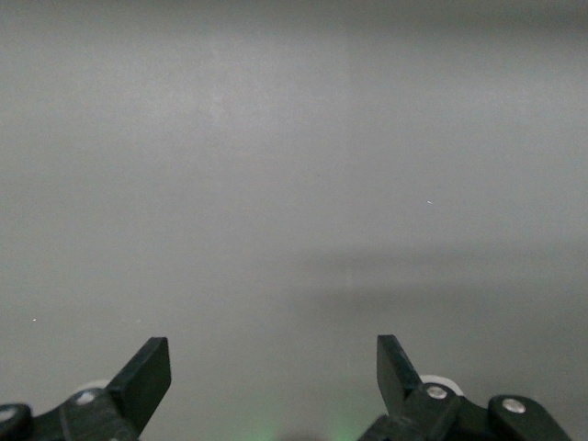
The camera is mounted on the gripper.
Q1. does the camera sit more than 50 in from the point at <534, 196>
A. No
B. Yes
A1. A. No

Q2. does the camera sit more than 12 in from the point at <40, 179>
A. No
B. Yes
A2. B. Yes

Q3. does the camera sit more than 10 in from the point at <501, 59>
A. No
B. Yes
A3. B. Yes

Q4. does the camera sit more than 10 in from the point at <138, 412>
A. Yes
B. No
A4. B. No

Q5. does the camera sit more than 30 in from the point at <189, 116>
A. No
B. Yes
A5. A. No

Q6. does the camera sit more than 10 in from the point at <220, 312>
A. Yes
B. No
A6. A. Yes

